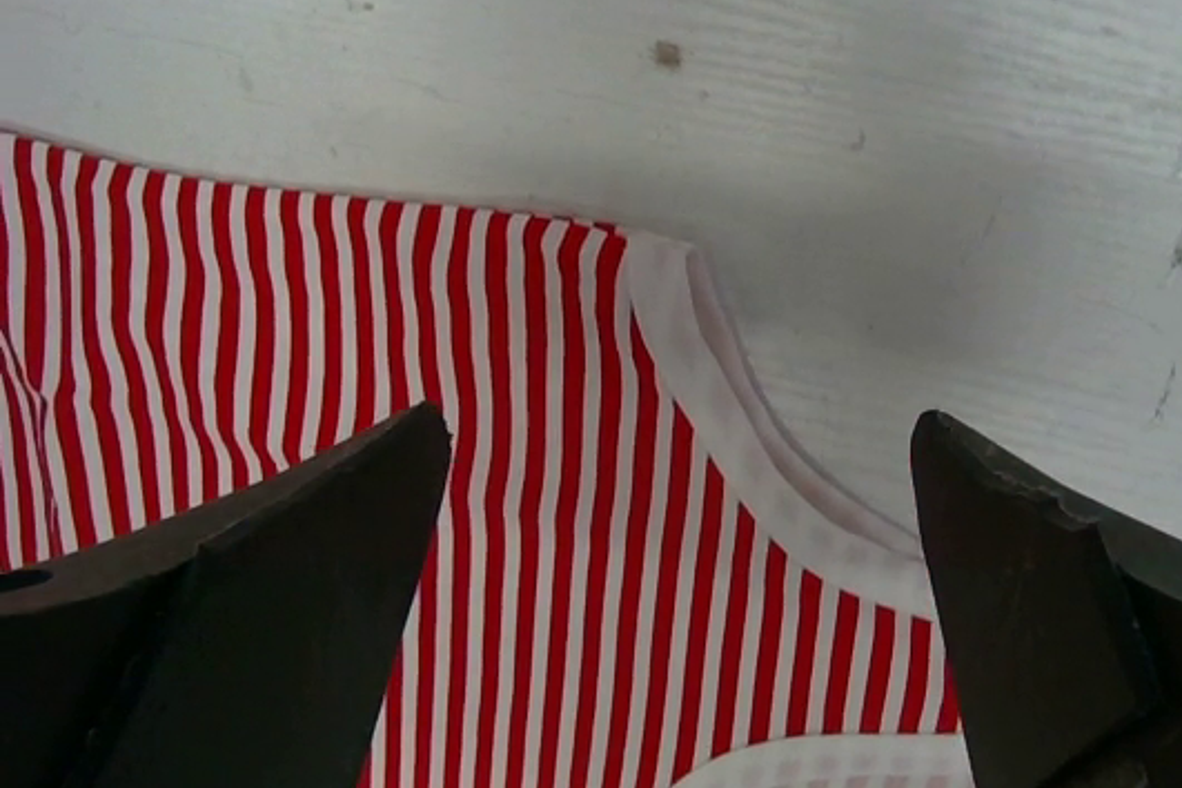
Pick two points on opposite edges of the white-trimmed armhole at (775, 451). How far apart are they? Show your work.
True size ≈ 10.7 cm
Endpoints: (625, 255), (895, 609)
Apparent size = sqrt((895 - 625)^2 + (609 - 255)^2) = 445 px
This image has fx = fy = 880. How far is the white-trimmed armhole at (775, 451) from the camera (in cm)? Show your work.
Distance = focal length * true size / apparent size = 880 * 10.7 / 445 = 21.2 cm
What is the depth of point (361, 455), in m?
0.12
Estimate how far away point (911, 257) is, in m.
0.19
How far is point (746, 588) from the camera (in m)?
0.22
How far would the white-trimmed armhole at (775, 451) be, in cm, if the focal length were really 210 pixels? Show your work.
Distance = focal length * true size / apparent size = 210 * 10.7 / 445 = 5.0 cm
